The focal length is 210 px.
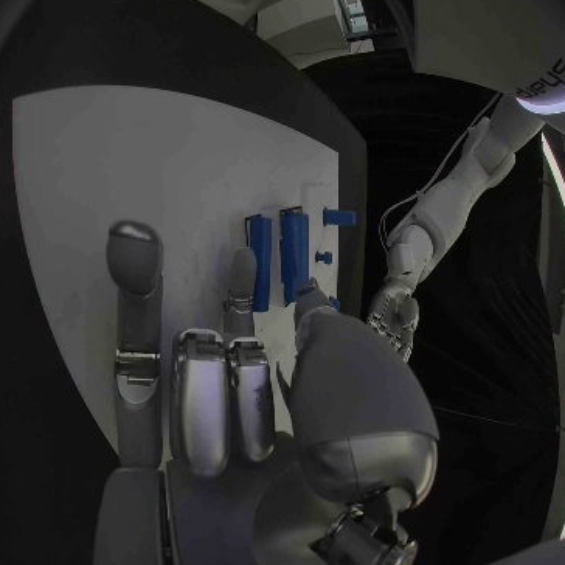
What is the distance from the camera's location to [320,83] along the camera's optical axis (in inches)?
42.39

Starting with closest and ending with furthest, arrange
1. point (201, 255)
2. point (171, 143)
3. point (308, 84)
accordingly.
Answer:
point (171, 143)
point (201, 255)
point (308, 84)

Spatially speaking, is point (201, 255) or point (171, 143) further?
point (201, 255)

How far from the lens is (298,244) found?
6.34 inches

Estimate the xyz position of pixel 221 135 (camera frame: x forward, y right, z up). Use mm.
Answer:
(122, -39, 78)

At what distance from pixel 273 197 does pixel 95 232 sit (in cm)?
13.9

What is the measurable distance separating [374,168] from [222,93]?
1.338 meters

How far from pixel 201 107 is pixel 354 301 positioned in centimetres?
54.5

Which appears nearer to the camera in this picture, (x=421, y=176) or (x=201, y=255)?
(x=201, y=255)

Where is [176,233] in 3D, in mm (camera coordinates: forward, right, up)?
(102, -56, 22)

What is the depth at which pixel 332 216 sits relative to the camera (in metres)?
0.265

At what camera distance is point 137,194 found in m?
0.081

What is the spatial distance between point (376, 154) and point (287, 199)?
50.04 inches

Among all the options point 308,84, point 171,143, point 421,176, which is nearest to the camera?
point 171,143

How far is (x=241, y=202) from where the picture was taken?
0.473 feet

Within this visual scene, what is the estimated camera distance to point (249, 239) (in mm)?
138

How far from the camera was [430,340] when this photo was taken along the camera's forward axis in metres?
0.786

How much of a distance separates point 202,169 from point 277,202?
81 millimetres

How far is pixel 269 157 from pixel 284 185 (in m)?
0.030

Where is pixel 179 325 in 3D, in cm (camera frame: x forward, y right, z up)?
(10.8, -5.8, -1.8)

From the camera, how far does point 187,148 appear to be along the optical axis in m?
0.102

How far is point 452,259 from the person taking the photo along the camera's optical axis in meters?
0.779
